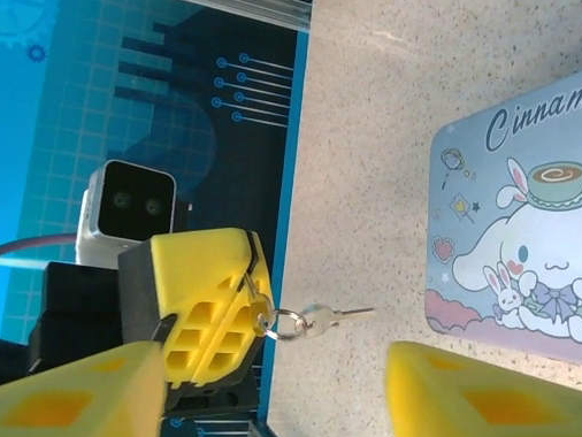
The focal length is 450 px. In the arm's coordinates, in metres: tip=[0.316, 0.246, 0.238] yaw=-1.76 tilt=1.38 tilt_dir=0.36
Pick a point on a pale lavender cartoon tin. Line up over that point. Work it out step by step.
Pale lavender cartoon tin: at (542, 214)
Going straight down, the gripper lands: right of the picture
Error right in the picture ≈ -0.040 m
Error up in the picture ≈ 0.082 m
Picture right, in the arm's axes = (cos(yaw), sin(yaw)) = (cos(-1.76), sin(-1.76)) = (-0.188, -0.982)
Picture up, in the arm's axes = (-sin(yaw), cos(yaw)) = (0.982, -0.188)
Move = error right · picture right + error up · picture up = -0.040 · (-0.188, -0.982) + 0.082 · (0.982, -0.188) = (0.088, 0.024) m
Target = tip + move = (0.316, 0.246) + (0.088, 0.024) = (0.404, 0.270) m
Distance to move = √(0.088² + 0.024²) = 0.091 m
Lined up already (within 0.02 m)? 0.091 ≥ 0.02, so no
